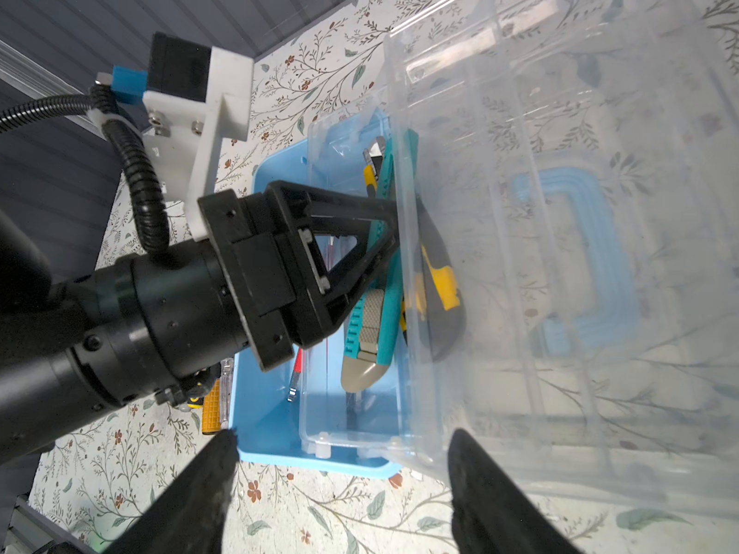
Prompt: Cropping slivers off the image's upper edge, which object is lost sooner, the tool kit seen at (269, 421) or the teal utility knife seen at (390, 297)?
Response: The teal utility knife.

Prompt: If the tool kit seen at (269, 421) were picked up and set down right beside the teal utility knife seen at (390, 297), would it have moved mostly toward the camera or away from the camera?
Response: Toward the camera.

Prompt: If two balls were rolled at equal speed straight from the camera, one to the teal utility knife seen at (390, 297) and one to the tool kit seen at (269, 421), which object would be hit first, the tool kit seen at (269, 421) or the teal utility knife seen at (390, 297)?
Response: The teal utility knife.

Prompt: Suppose the teal utility knife seen at (390, 297) gets towed away from the tool kit seen at (269, 421). Which side of the teal utility knife seen at (390, 297) is at the back, right or left?
Response: Left.

Prompt: To shift a digital zoom from framing the tool kit seen at (269, 421) to framing the teal utility knife seen at (390, 297), which horizontal direction must the view pan in the image, left or right?
Response: Right.

